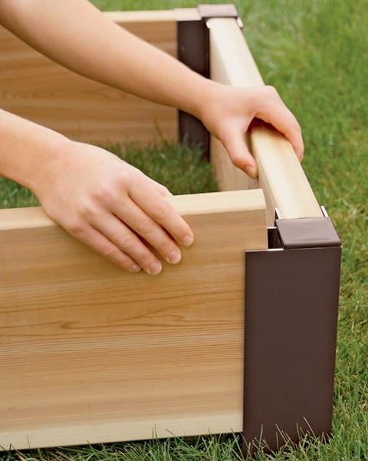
**Find the depth of the brown corner post near [291, 333].**
The camera is 1.27 metres from the brown corner post near [291, 333].

**Where along the depth axis is pixel [110, 93], counting from the camera?**
Looks like 1.93 metres.

**hey which is further back, pixel [316, 256] or the horizontal wood plank near [260, 135]**
Looks like the horizontal wood plank near [260, 135].

**Give me the direct distance from the horizontal wood plank near [260, 135] to the brown corner post near [291, 333].**
Best guess: 0.30 metres.

**How far are pixel [110, 93] and pixel [17, 260] from each other?**
Roughly 0.75 metres.

**What's the camera depth reading for pixel [17, 260]?**
Estimated at 1.22 metres.

